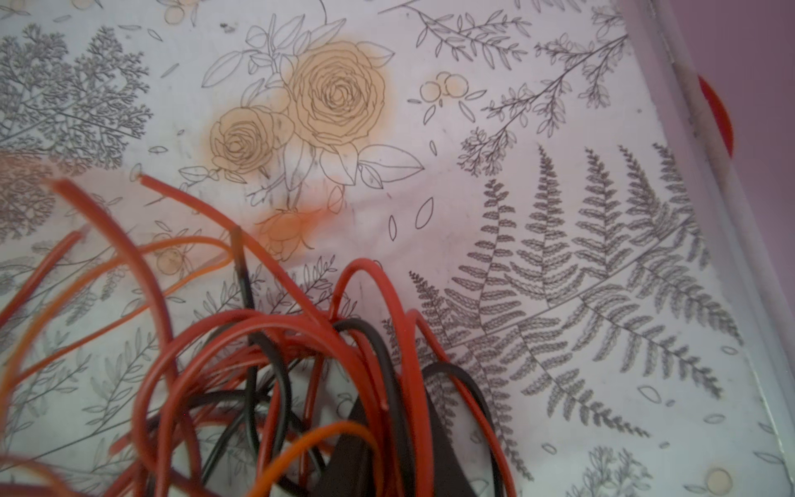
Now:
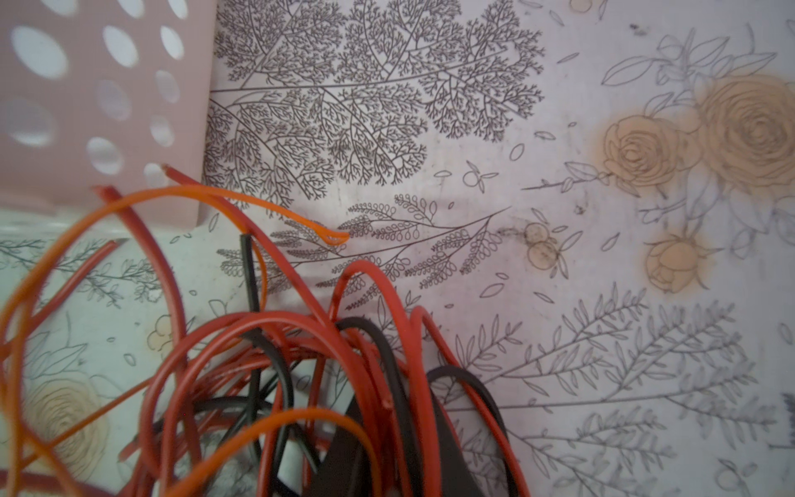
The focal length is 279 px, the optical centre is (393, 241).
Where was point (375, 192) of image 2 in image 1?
[13, 248]
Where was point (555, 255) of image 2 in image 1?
[180, 258]
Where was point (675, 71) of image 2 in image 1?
[263, 57]
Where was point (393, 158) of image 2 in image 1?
[24, 210]
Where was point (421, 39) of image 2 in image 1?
[34, 87]
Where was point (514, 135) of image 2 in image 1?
[131, 157]
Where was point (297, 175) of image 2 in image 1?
out of view
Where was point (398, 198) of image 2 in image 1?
[34, 247]
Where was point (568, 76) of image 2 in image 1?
[171, 88]
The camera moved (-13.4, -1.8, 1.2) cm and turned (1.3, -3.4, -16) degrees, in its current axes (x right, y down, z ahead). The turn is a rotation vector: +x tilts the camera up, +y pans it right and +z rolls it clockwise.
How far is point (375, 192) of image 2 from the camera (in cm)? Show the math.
In image 1: (13, 248)
Lens distortion: small
Corrected for the turn = (13, 248) rotated by (-1.3, 3.4, 16) degrees = (68, 159)
Shift in x = 68 - 375 = -307 px
Pixels from centre = 68 - 393 = -325 px
Depth = (focal length * move right - pixels from centre * move ahead) / shift = (279 * (-13.4) - (-325) * 1.2) / (-307) = (-3738.6 - (-390)) / (-307) = -3348.6 / (-307) = 10.9 cm
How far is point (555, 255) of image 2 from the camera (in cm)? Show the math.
In image 1: (180, 258)
Lens distortion: small
Corrected for the turn = (180, 258) rotated by (-1.3, 3.4, 16) degrees = (208, 209)
Shift in x = 208 - 555 = -347 px
Pixels from centre = 208 - 393 = -185 px
Depth = (focal length * move right - pixels from centre * move ahead) / shift = (279 * (-13.4) - (-185) * 1.2) / (-347) = (-3738.6 - (-222)) / (-347) = -3516.6 / (-347) = 10.1 cm
